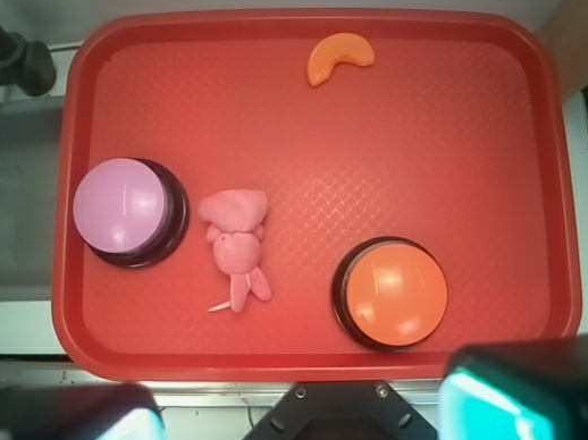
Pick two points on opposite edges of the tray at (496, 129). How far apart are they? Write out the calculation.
Real span ~ 42.2 cm
Opposite edges: (58, 195), (572, 195)
Span in pixels = 572 - 58 = 514 px
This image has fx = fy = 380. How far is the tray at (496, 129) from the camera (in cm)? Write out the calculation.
Distance from the camera = focal length * real span / span in pixels = 380 * 42.2 / 514 = 31.2 cm
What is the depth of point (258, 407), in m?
0.292
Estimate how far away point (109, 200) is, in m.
0.273
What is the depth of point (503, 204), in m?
0.309
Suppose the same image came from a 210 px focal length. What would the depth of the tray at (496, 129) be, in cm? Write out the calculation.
Distance from the camera = focal length * real span / span in pixels = 210 * 42.2 / 514 = 17.2 cm
